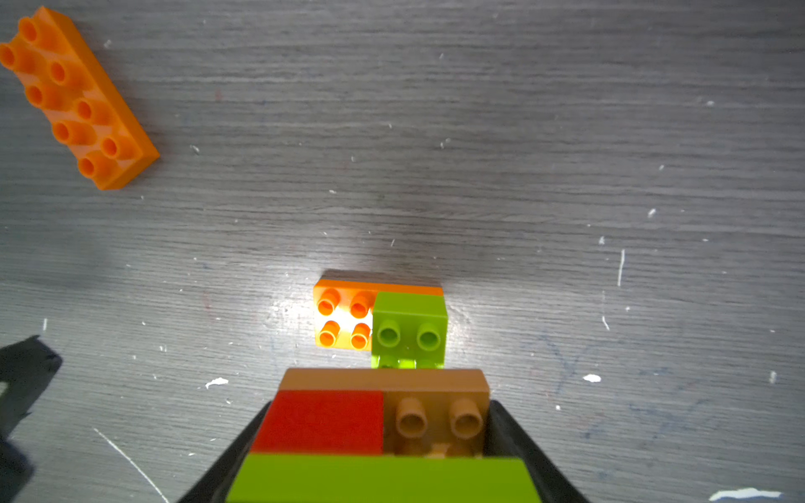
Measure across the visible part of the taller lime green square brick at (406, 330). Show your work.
True size ≈ 3.0 cm
Opposite edges: (372, 329), (446, 332)
Size in the image = √((446 − 372)² + (332 − 329)²) = 74 px
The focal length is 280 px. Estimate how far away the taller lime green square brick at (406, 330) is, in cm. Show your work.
Depth = focal length × true size ÷ size in the image = 280 × 3.0 ÷ 74 = 11.4 cm
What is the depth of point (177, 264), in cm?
15.3
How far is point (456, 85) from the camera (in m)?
0.12
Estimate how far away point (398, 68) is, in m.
0.12
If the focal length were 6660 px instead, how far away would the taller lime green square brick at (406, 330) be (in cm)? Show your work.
Depth = focal length × true size ÷ size in the image = 6660 × 3.0 ÷ 74 = 270.0 cm
